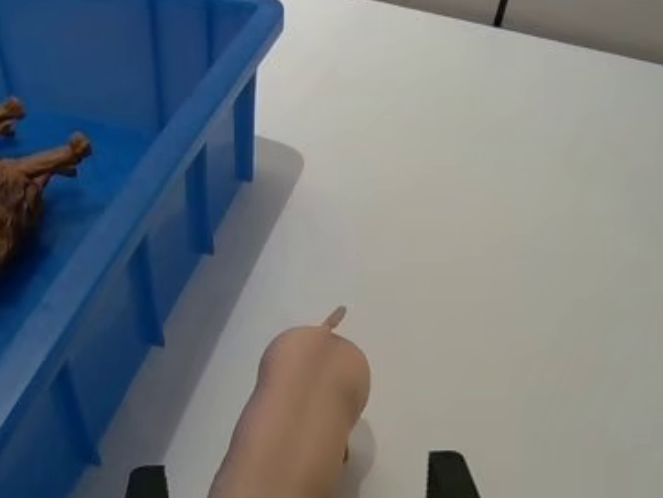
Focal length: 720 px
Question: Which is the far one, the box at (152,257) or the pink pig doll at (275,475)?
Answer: the box

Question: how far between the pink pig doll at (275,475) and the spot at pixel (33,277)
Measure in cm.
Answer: 13.8 centimeters

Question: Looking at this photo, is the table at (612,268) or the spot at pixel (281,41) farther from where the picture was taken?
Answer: the spot at pixel (281,41)

